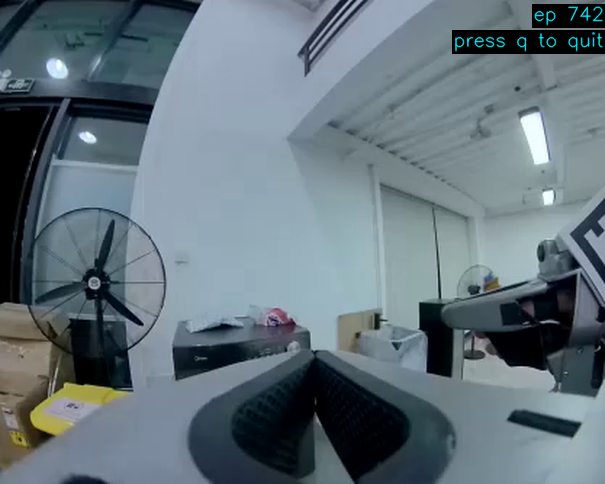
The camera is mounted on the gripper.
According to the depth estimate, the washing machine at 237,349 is 0.82 metres from the camera.
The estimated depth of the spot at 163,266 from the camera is 1.18 metres.
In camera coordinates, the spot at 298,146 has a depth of 2.06 metres.
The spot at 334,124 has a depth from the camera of 2.24 metres.
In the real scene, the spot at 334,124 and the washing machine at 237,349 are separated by 2.33 metres, point to point.
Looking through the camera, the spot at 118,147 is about 1.59 metres away.
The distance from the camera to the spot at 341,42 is 1.36 metres.
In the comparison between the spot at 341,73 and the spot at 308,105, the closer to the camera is the spot at 341,73.
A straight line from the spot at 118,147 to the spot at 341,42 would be 2.11 metres long.
